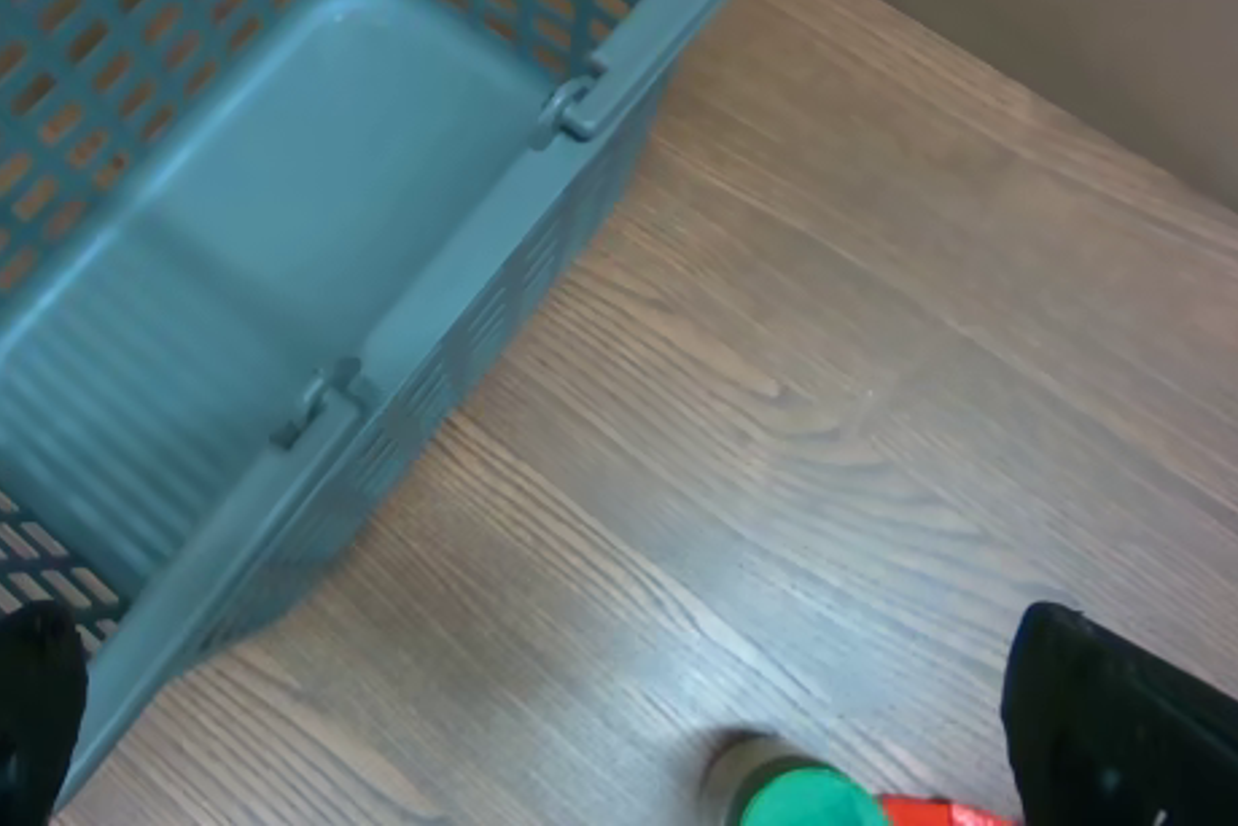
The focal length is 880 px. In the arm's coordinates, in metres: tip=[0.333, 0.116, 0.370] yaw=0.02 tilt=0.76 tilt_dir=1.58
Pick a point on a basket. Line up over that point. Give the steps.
Basket: at (208, 343)
Spot straight below the gripper: (521, 623)
Gap right in the picture ≈ -0.176 m
Gap up in the picture ≈ 0.148 m
Picture right, in the arm's axes = (cos(yaw), sin(yaw)) = (cos(0.02), sin(0.02)) = (1.000, 0.020)
Picture up, in the arm's axes = (-sin(yaw), cos(yaw)) = (-0.020, 1.000)
Move = gap right × picture right + gap up × picture up = -0.176 × (1.000, 0.020) + 0.148 × (-0.020, 1.000) = (-0.179, 0.144) m
Target = tip + move = (0.333, 0.116) + (-0.179, 0.144) = (0.154, 0.260) m
Distance to move = √((-0.179)² + 0.144²) = 0.230 m
Lined up before moving (within 0.02 m)? 0.230 ≥ 0.02, so no
